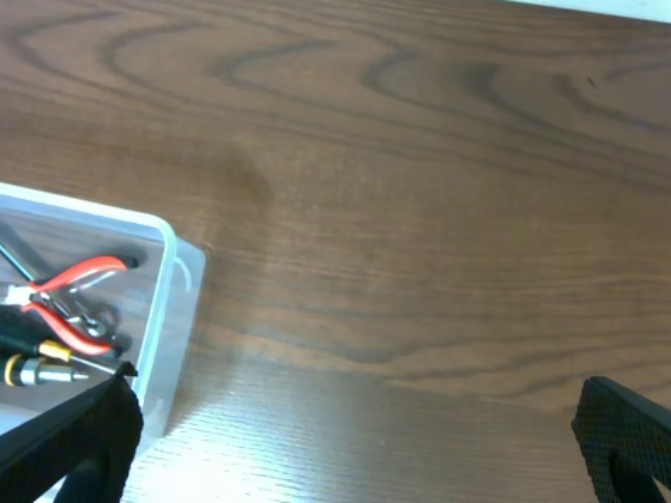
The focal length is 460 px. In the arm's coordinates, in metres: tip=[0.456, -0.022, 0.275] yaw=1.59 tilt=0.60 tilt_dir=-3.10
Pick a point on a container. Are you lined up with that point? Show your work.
Container: at (58, 228)
Where the gripper would land if lowered straight down: (360, 349)
Gap right in the image ≈ -0.263 m
Gap up in the image ≈ 0.101 m
Image right, in the arm's axes = (cos(yaw), sin(yaw)) = (cos(1.59), sin(1.59)) = (-0.019, 1.000)
Image up, in the arm's axes = (-sin(yaw), cos(yaw)) = (-1.000, -0.019)
Move = gap right × image right + gap up × image up = -0.263 × (-0.019, 1.000) + 0.101 × (-1.000, -0.019) = (-0.096, -0.265) m
New position = tip + move = (0.456, -0.022) + (-0.096, -0.265) = (0.360, -0.287) m
Distance to move = √((-0.096)² + (-0.265)²) = 0.282 m
Lined up (within 0.02 m)? 0.282 ≥ 0.02, so no
